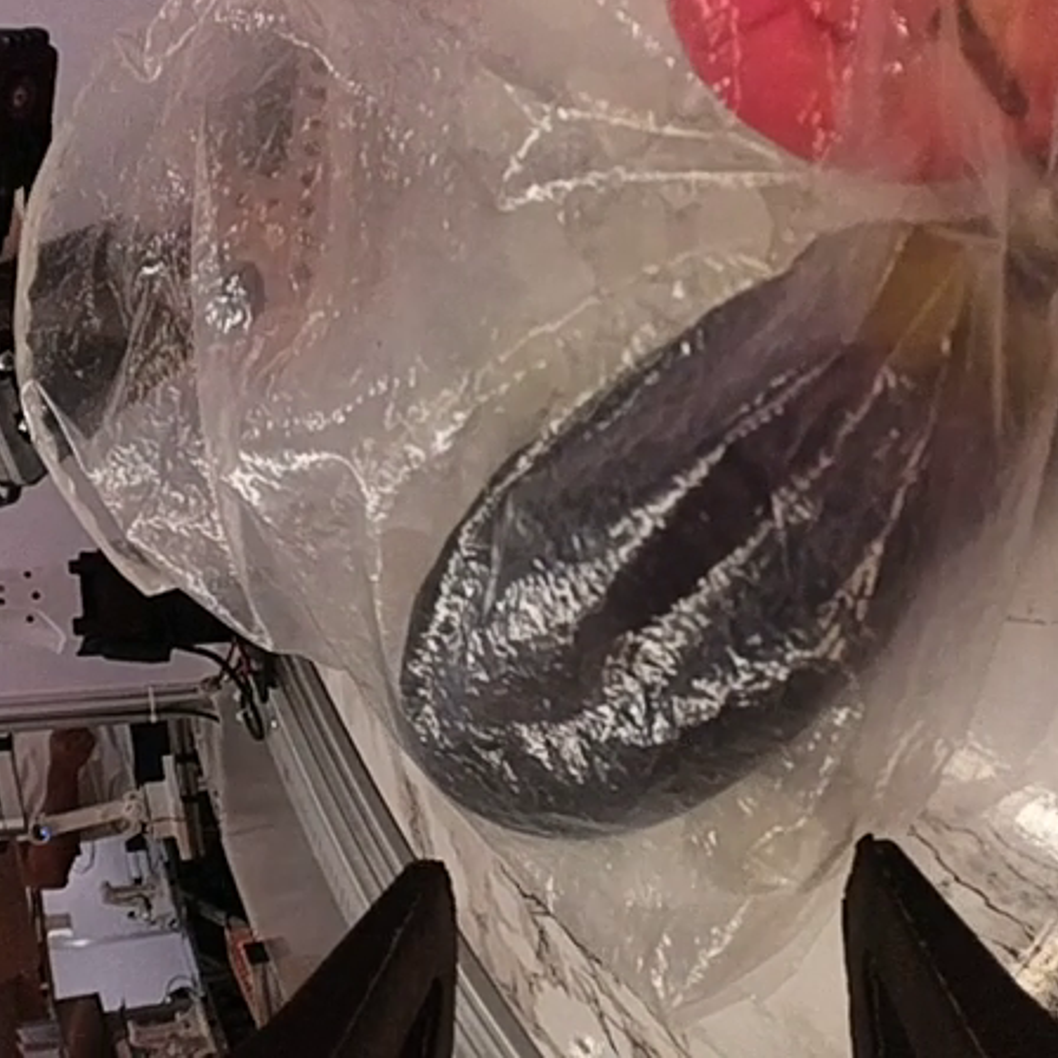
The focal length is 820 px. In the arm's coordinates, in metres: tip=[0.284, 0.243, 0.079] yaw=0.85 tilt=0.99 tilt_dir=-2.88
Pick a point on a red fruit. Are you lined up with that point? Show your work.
Red fruit: pixel (889, 31)
Spot straight below the gripper: (930, 773)
Error right in the image ≈ 0.024 m, ignoring height (the point only appears left of the landing spot because of the viewpoint)
Error up in the image ≈ 0.113 m
Image right, in the arm's axes = (cos(yaw), sin(yaw)) = (cos(0.85), sin(0.85)) = (0.660, 0.751)
Image up, in the arm's axes = (-sin(yaw), cos(yaw)) = (-0.751, 0.660)
Move = error right × image right + error up × image up = 0.024 × (0.660, 0.751) + 0.113 × (-0.751, 0.660) = (-0.069, 0.093) m
New position = tip + move = (0.284, 0.243) + (-0.069, 0.093) = (0.215, 0.336) m
Distance to move = √((-0.069)² + 0.093²) = 0.116 m
Lined up (within 0.02 m)? 0.116 ≥ 0.02, so no
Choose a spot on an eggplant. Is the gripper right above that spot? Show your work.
Eggplant: pixel (700, 563)
Spot straight below the gripper: (930, 773)
Error right in the image ≈ -0.004 m
Error up in the image ≈ 0.042 m
Image right, in the arm's axes = (cos(yaw), sin(yaw)) = (cos(0.85), sin(0.85)) = (0.660, 0.751)
Image up, in the arm's axes = (-sin(yaw), cos(yaw)) = (-0.751, 0.660)
Move = error right × image right + error up × image up = -0.004 × (0.660, 0.751) + 0.042 × (-0.751, 0.660) = (-0.034, 0.025) m
New position = tip + move = (0.284, 0.243) + (-0.034, 0.025) = (0.250, 0.268) m
Distance to move = √((-0.034)² + 0.025²) = 0.042 m
Lined up (within 0.02 m)? 0.042 ≥ 0.02, so no
